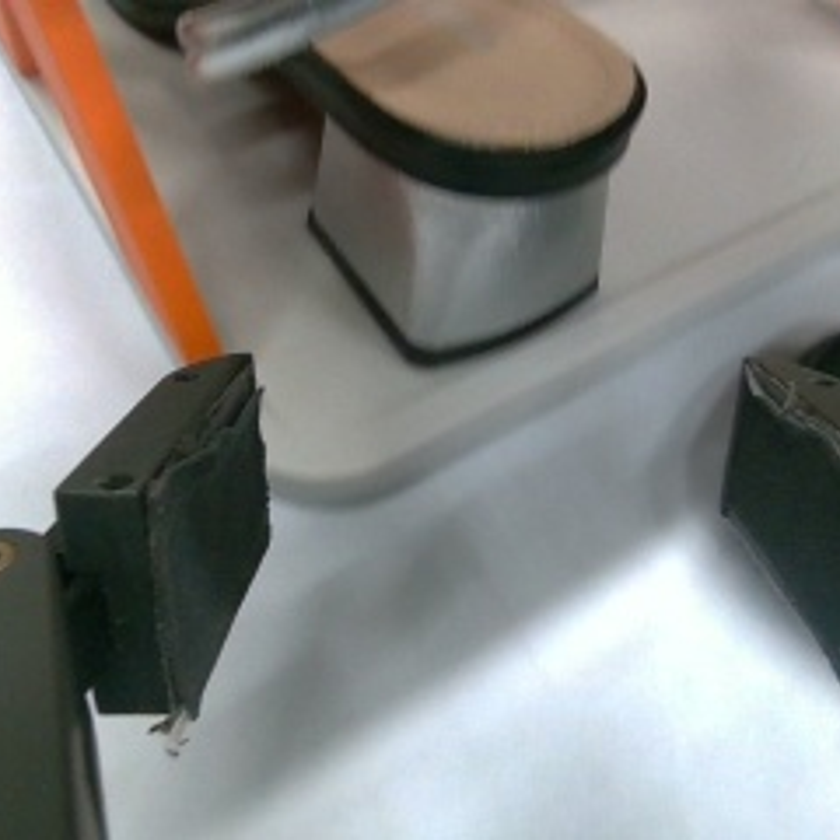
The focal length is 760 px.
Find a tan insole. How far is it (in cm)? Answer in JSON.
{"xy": [495, 75], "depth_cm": 12.7}
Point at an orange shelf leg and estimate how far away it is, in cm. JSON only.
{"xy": [43, 33], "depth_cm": 11.7}
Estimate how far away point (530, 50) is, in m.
0.13
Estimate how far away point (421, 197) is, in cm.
12.8
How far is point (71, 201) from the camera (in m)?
0.18
